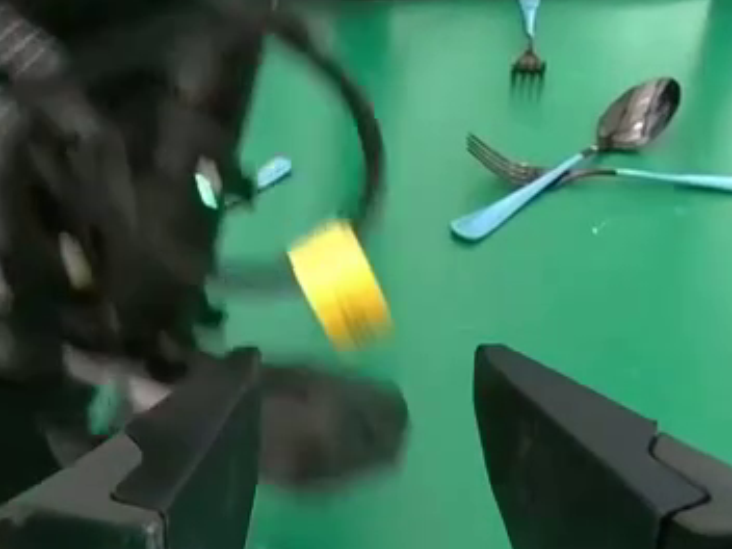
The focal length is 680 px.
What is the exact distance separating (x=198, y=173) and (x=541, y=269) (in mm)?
241

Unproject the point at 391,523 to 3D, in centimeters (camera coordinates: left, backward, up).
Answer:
(-1.0, -27.0, -9.9)

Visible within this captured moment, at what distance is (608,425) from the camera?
0.081 m

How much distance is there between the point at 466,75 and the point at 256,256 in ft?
0.837

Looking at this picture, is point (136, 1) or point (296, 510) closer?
point (136, 1)

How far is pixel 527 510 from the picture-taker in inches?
3.51

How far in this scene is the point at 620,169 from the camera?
441 millimetres

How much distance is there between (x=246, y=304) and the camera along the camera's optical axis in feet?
1.177

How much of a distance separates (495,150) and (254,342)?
0.686ft

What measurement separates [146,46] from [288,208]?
264mm

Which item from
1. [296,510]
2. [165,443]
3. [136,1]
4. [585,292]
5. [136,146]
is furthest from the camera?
[585,292]

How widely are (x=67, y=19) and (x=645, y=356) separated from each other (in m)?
0.293

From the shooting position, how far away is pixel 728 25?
59.3 cm

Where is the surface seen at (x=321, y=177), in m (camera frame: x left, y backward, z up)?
(0.030, -0.442, 0.064)

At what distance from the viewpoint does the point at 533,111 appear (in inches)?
19.65

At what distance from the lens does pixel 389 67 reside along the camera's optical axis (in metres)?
0.554

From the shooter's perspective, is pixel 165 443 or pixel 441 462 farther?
pixel 441 462

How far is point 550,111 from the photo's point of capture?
19.63 inches

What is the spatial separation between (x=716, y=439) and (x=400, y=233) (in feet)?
0.622

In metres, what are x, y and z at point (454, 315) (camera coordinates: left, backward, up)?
(-0.045, -0.353, -0.021)

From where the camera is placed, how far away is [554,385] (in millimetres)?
93

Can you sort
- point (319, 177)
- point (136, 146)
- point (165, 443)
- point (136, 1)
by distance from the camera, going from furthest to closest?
point (319, 177)
point (136, 146)
point (136, 1)
point (165, 443)

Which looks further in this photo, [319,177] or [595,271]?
[319,177]
